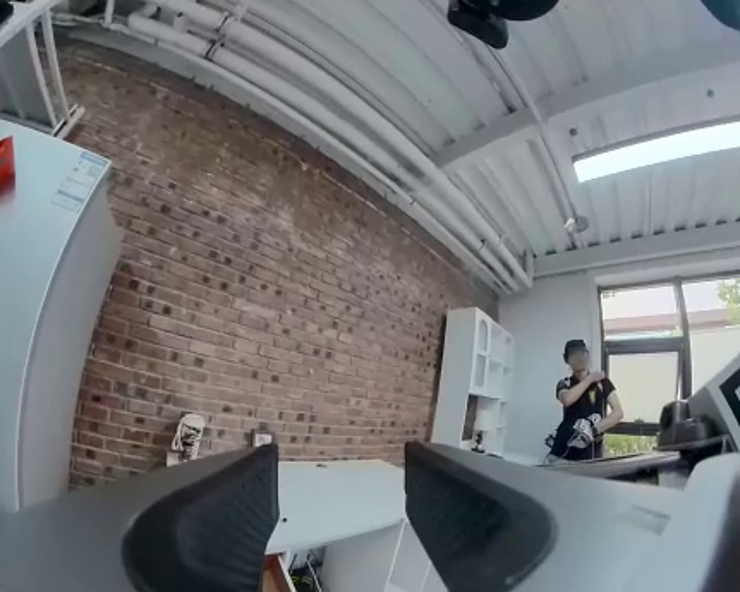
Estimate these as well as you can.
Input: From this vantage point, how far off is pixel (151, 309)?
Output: 81.1 centimeters
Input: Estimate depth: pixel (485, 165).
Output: 180.3 centimeters
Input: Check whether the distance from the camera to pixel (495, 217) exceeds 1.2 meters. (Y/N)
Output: Y
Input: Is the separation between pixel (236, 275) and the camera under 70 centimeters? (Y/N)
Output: N
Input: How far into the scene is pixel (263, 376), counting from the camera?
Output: 108.2 centimeters
